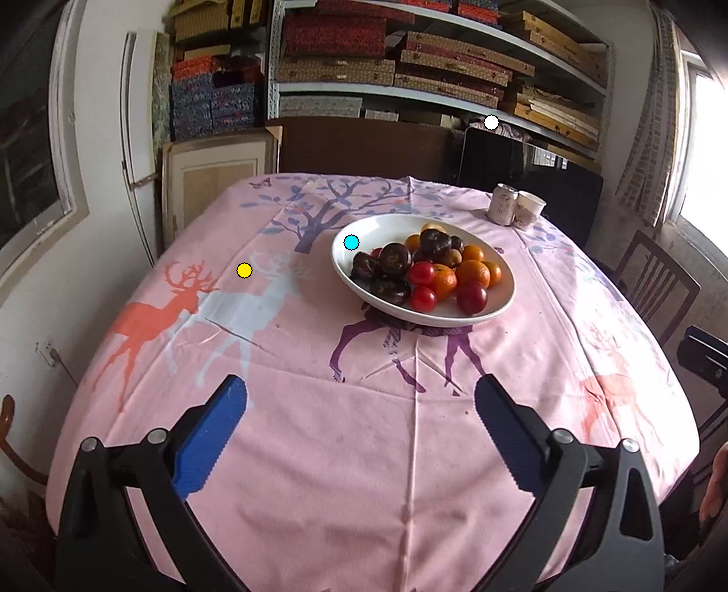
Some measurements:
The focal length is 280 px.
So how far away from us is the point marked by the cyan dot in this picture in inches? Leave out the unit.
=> 15.6
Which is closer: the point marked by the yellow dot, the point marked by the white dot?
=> point marked by the yellow dot
